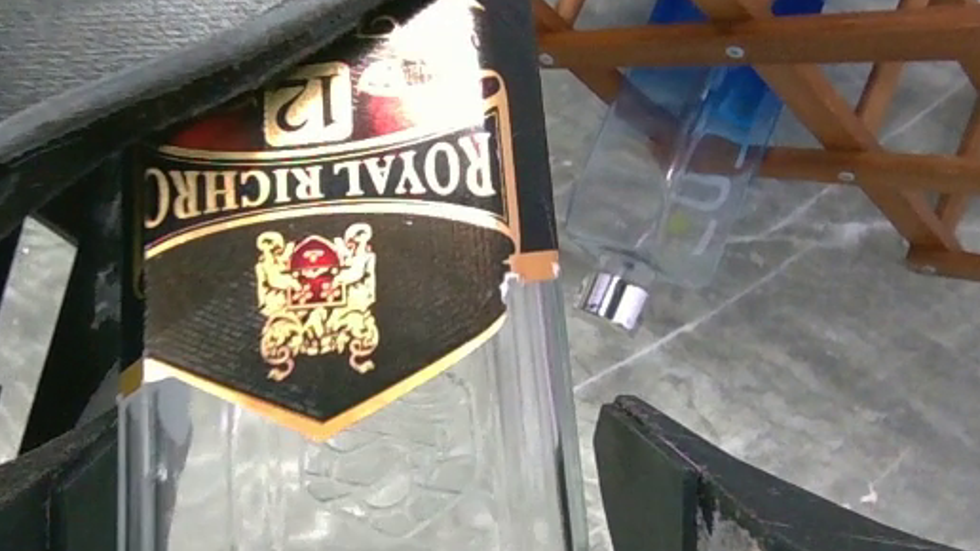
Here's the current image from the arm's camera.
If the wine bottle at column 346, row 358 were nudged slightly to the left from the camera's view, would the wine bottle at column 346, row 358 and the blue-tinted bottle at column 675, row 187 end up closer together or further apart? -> further apart
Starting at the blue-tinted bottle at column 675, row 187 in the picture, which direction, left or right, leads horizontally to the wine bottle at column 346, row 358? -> left
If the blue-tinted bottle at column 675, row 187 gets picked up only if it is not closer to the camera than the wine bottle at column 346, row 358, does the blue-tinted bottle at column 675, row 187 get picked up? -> yes
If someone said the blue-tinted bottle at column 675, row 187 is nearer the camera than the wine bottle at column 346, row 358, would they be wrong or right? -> wrong
